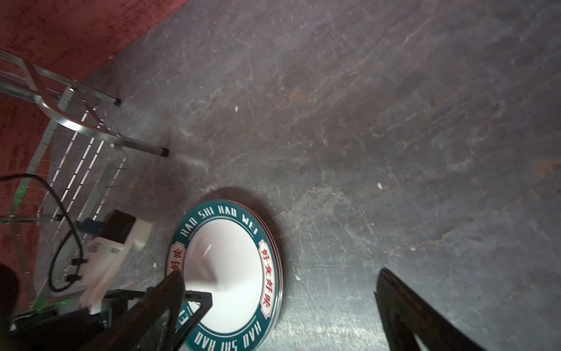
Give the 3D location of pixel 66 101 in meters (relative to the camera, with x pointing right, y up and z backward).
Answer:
(-0.436, 0.133, -0.408)

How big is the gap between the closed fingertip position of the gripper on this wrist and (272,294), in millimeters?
152

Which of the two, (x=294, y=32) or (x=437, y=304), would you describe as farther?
(x=294, y=32)

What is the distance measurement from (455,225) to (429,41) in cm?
18.6

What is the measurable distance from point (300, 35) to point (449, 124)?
0.722 ft

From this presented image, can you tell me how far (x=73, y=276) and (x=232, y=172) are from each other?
7.69 inches

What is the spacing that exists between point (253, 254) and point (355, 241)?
0.127 m

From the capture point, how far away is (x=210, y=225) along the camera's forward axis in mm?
288

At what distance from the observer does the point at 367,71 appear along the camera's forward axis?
24.4 cm

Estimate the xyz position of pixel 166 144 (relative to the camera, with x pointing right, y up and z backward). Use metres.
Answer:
(-0.211, 0.046, -0.377)

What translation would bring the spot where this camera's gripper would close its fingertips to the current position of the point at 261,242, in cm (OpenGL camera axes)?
(-1.8, -3.2, -14.9)

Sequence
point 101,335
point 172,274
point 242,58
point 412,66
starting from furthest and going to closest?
1. point 242,58
2. point 412,66
3. point 172,274
4. point 101,335

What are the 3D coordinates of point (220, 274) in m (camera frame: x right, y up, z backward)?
(-0.078, -0.136, -0.275)

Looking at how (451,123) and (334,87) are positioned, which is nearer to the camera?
(451,123)

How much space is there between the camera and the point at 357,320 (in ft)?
0.679

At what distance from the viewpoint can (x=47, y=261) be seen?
19.33 inches

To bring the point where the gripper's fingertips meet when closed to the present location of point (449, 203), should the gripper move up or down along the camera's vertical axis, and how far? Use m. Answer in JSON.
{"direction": "up", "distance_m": 0.021}

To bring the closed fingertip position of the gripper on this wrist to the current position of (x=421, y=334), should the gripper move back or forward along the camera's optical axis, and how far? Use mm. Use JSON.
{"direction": "back", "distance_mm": 31}

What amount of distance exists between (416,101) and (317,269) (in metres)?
0.208

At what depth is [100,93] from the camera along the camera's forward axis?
0.436 m

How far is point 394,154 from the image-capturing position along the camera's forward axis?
0.713 ft

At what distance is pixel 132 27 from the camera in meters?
0.489

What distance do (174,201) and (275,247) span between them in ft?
0.690

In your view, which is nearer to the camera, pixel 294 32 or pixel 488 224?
pixel 488 224

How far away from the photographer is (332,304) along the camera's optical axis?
219 mm

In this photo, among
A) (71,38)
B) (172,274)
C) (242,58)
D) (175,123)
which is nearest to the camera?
(172,274)

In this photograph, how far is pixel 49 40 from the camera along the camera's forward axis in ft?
1.600
